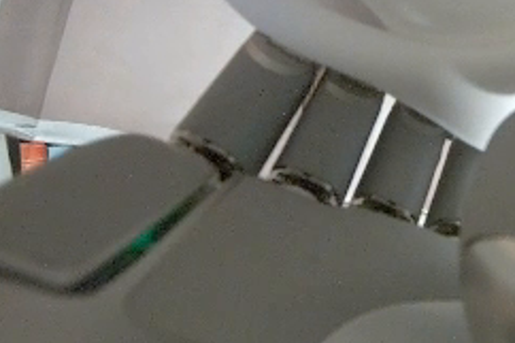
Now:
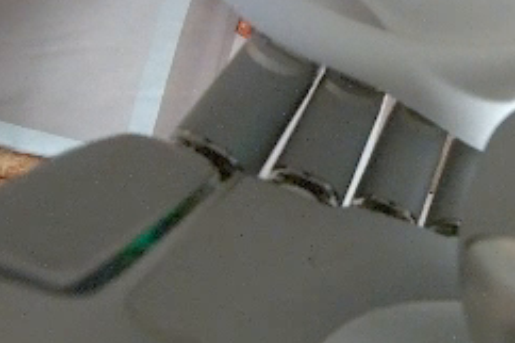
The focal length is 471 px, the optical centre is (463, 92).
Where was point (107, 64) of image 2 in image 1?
out of view
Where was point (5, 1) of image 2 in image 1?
out of view
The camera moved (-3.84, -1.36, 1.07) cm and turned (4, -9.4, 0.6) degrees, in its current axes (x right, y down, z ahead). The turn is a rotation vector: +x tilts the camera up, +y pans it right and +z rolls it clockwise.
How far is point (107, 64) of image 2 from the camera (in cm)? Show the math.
In image 1: out of view, so can't triangulate
Estimated depth ≈ 40.0 cm
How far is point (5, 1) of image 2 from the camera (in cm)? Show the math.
In image 1: out of view, so can't triangulate
Estimated depth ≈ 38.6 cm
